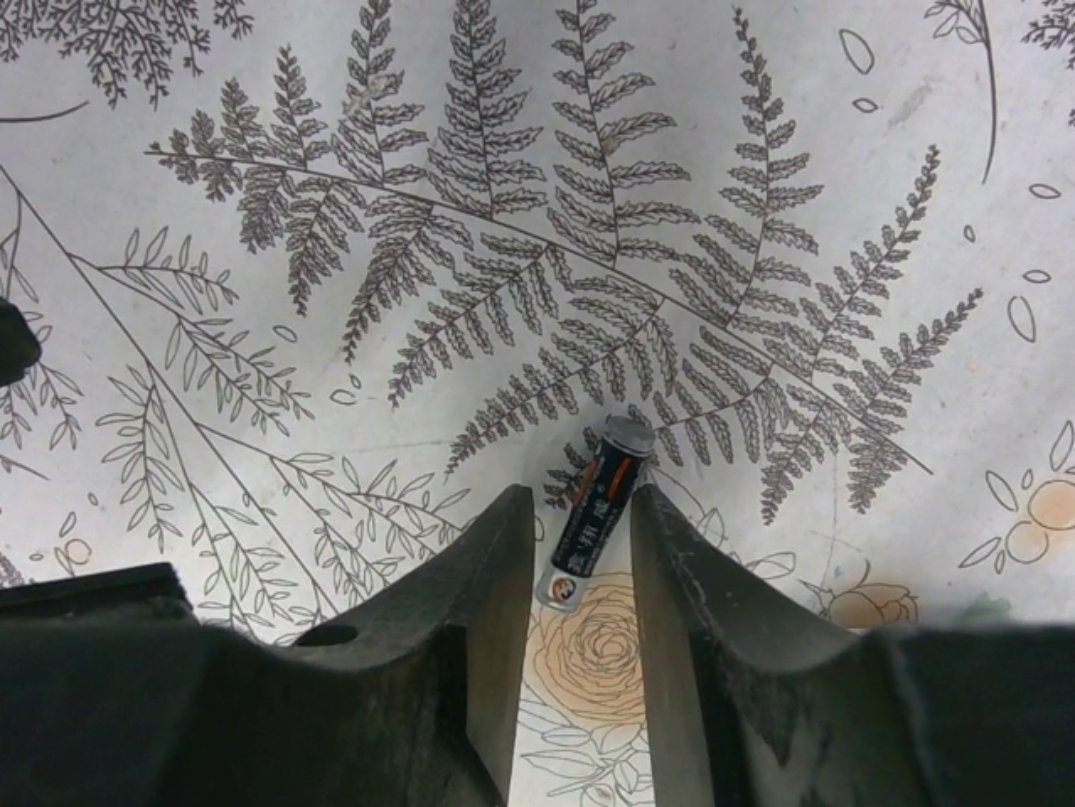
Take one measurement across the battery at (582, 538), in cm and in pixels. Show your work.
Physical size ~ 4.5 cm
Opposite edges: (551, 608), (636, 422)
Apparent size = sqrt((636 - 551)**2 + (608 - 422)**2) = 205 px
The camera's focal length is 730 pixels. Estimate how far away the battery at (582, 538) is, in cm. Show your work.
Depth = focal length * physical size / apparent size = 730 * 4.5 / 205 = 16.0 cm
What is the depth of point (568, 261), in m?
0.140
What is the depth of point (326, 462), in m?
0.153
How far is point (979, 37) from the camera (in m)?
0.127
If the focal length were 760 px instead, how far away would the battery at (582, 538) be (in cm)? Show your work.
Depth = focal length * physical size / apparent size = 760 * 4.5 / 205 = 16.7 cm
